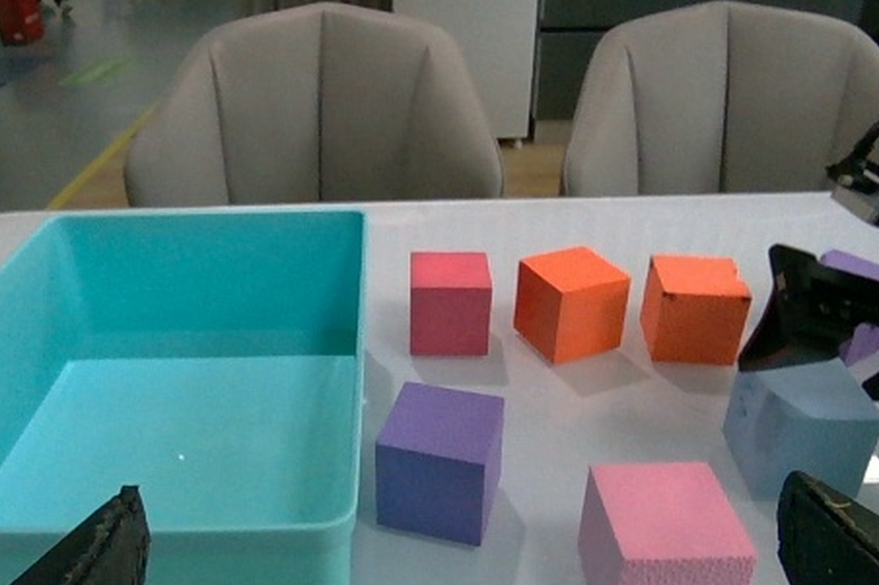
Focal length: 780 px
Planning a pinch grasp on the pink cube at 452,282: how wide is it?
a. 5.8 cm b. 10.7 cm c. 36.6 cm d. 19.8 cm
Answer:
a. 5.8 cm
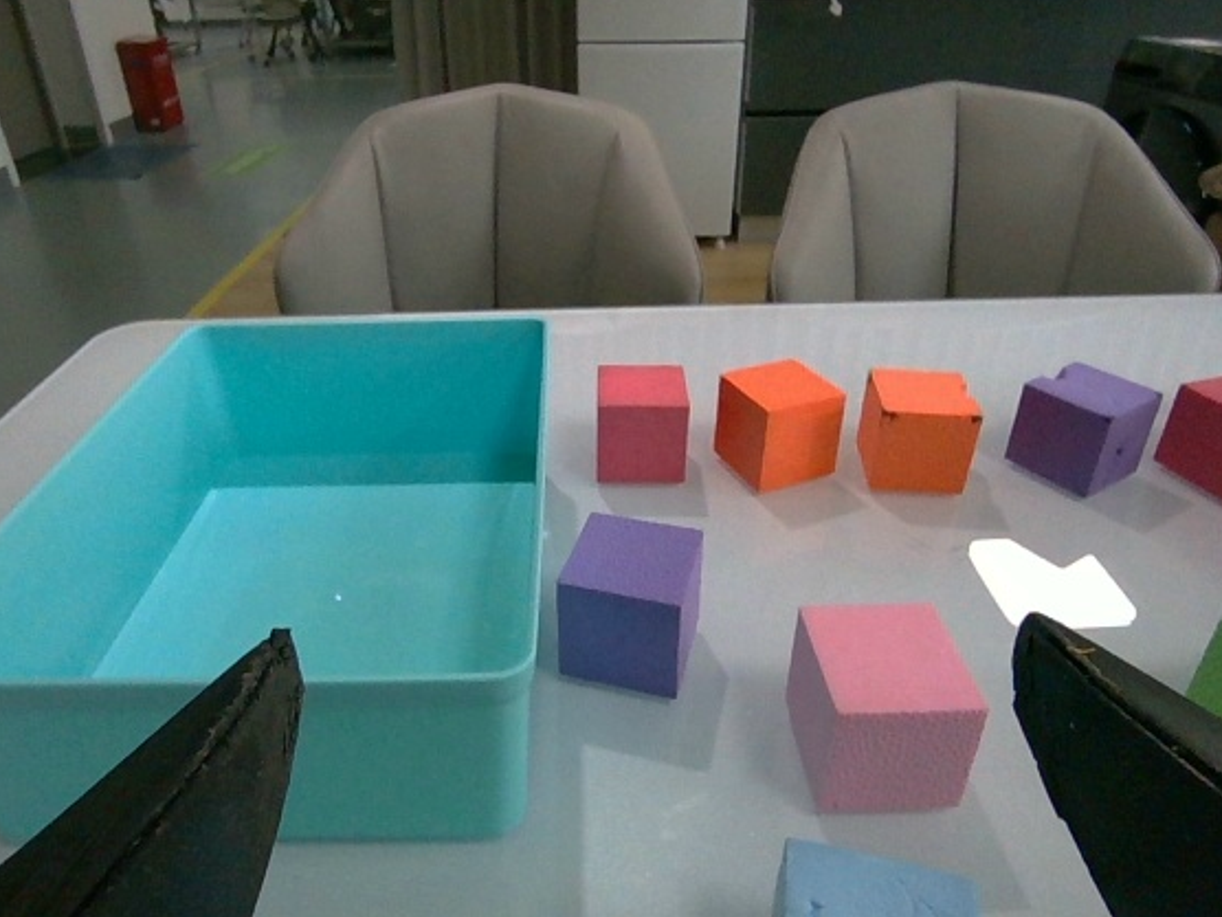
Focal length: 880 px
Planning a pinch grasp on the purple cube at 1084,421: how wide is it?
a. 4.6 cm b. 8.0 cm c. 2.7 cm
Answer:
b. 8.0 cm
